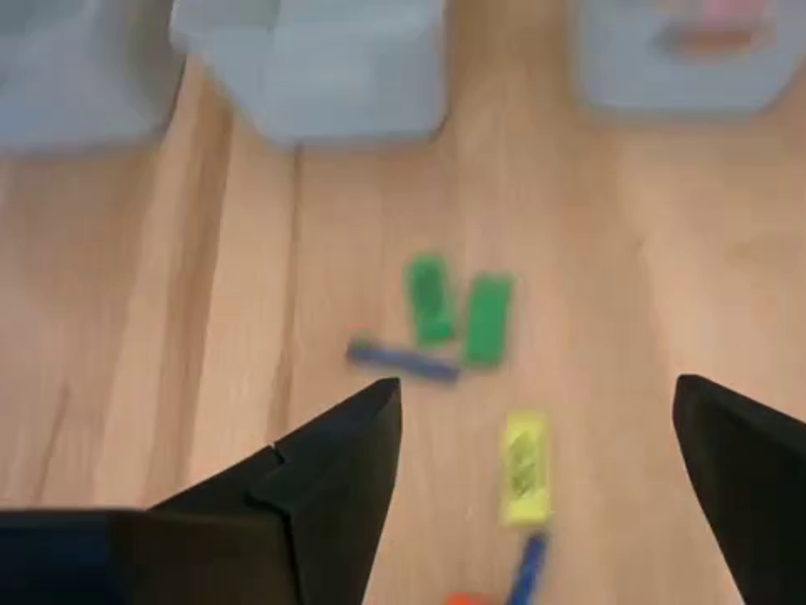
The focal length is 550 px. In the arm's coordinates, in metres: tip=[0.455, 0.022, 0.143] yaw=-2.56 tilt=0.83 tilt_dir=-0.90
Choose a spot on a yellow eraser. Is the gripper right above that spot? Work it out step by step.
Yellow eraser: pixel (524, 452)
Going straight down, the gripper lands at: (538, 496)
Offset right in the picture ≈ -0.005 m
Offset up in the picture ≈ 0.019 m
Picture right, in the arm's axes = (cos(yaw), sin(yaw)) = (cos(-2.56), sin(-2.56)) = (-0.836, -0.549)
Picture up, in the arm's axes = (-sin(yaw), cos(yaw)) = (0.549, -0.836)
Move = offset right × picture right + offset up × picture up = -0.005 × (-0.836, -0.549) + 0.019 × (0.549, -0.836) = (0.015, -0.013) m
Target = tip + move = (0.455, 0.022) + (0.015, -0.013) = (0.470, 0.009) m
Length of the move = √(0.015² + (-0.013)²) = 0.01985 m
Lined up (within 0.02 m)? 0.01985 < 0.02, so yes
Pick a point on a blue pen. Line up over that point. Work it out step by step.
Blue pen: pixel (402, 357)
Going straight down, the gripper lands at: (538, 496)
Offset right in the picture ≈ -0.064 m
Offset up in the picture ≈ 0.066 m
Picture right, in the arm's axes = (cos(yaw), sin(yaw)) = (cos(-2.56), sin(-2.56)) = (-0.836, -0.549)
Picture up, in the arm's axes = (-sin(yaw), cos(yaw)) = (0.549, -0.836)
Move = offset right × picture right + offset up × picture up = -0.064 × (-0.836, -0.549) + 0.066 × (0.549, -0.836) = (0.090, -0.020) m
Target = tip + move = (0.455, 0.022) + (0.090, -0.020) = (0.545, 0.002) m
Length of the move = √(0.090² + (-0.020)²) = 0.092 m
Lined up before the move (within 0.02 m)? 0.092 ≥ 0.02, so no
